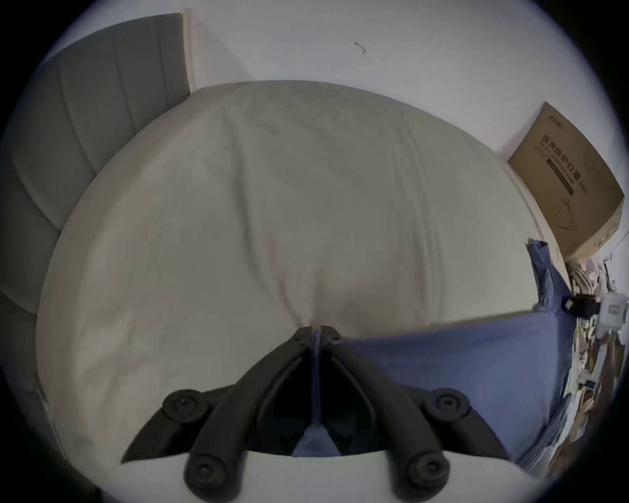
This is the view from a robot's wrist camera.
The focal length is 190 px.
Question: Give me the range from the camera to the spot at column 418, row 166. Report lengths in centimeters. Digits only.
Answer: 24.4

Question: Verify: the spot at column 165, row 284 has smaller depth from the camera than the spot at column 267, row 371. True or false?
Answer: False.

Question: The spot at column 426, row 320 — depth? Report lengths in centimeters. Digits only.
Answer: 13.0

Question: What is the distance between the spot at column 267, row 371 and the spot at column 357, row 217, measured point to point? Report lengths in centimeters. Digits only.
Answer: 14.6

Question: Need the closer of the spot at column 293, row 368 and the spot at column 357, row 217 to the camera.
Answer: spot at column 293, row 368

